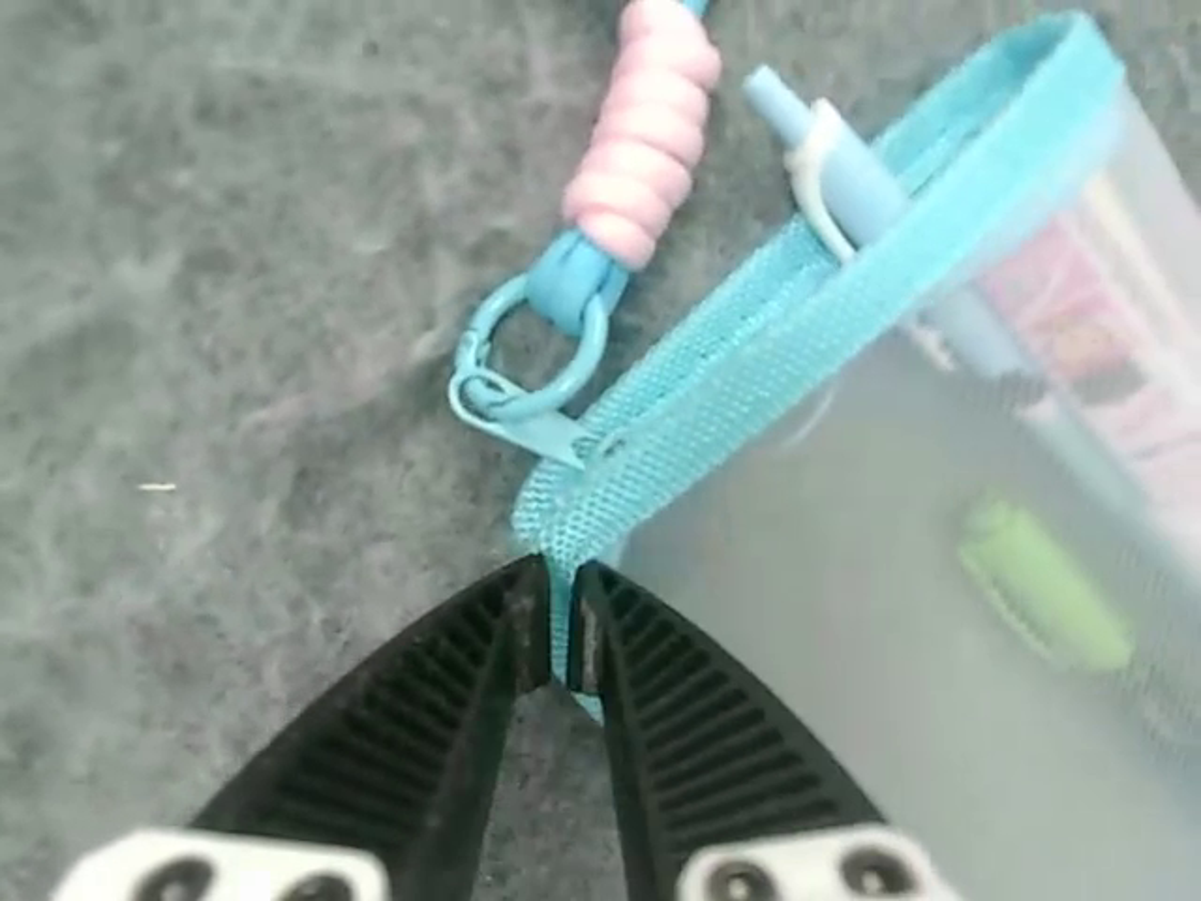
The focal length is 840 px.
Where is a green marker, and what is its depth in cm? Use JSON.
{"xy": [1042, 584], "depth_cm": 15.6}
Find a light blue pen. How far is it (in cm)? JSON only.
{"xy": [845, 169], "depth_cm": 12.2}
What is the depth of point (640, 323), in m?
0.132
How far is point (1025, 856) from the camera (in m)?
0.162
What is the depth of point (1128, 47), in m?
0.164
